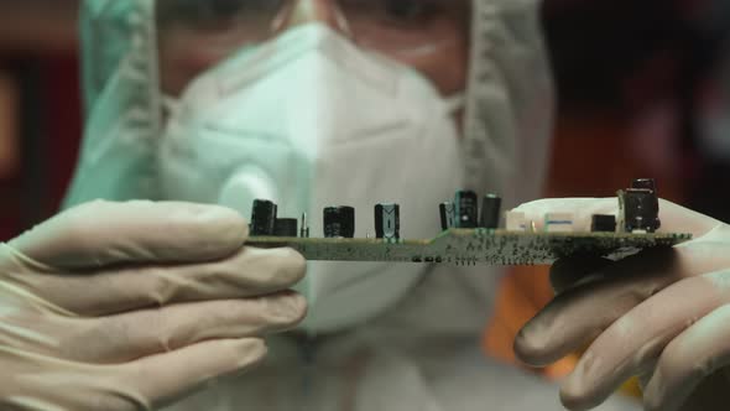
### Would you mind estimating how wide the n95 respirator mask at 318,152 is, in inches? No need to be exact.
Looks like 5 in.

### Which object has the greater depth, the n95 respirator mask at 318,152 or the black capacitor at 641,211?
Farther: the n95 respirator mask

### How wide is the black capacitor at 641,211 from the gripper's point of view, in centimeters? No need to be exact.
My estimate is 1 cm.

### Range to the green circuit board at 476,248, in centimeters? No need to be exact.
The green circuit board at 476,248 sits about 35 cm away.

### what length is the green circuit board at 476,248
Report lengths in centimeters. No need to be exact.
About 14 cm.

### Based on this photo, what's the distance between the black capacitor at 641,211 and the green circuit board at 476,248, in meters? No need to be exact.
Straight line: 0.05 m.

